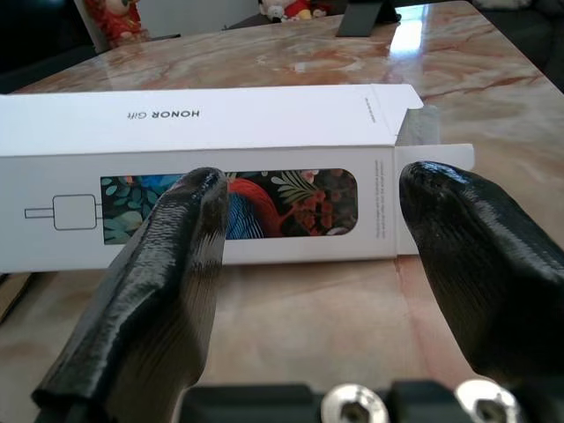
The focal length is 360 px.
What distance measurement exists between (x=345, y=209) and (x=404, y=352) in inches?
2.54

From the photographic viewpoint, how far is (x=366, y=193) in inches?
6.46

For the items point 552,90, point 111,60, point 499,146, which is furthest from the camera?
point 111,60

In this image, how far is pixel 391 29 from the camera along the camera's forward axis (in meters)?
0.524

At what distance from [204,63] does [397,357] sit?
543 mm

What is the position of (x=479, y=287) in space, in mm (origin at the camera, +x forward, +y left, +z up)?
(66, -37, -14)

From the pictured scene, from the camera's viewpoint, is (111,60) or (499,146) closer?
(499,146)

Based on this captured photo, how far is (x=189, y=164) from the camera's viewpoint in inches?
6.49

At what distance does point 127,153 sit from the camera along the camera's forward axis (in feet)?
0.526

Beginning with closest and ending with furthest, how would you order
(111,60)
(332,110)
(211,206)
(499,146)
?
(211,206), (332,110), (499,146), (111,60)

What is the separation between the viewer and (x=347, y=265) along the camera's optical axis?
174 millimetres

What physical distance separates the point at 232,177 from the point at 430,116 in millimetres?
112

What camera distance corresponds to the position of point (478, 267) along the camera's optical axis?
0.065 meters

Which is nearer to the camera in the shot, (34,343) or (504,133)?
(34,343)

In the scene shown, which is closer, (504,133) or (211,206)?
(211,206)

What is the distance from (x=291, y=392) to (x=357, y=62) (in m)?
0.435

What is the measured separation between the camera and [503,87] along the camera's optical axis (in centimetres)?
30.3

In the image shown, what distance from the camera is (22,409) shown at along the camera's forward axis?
139mm

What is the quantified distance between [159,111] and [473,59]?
338 millimetres

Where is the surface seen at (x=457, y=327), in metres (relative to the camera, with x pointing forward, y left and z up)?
(0.075, -0.038, -0.025)

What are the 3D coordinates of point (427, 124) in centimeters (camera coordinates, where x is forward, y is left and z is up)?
(18.7, -7.8, 4.6)

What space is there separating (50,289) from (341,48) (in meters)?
0.443

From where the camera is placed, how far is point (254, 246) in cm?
16.8
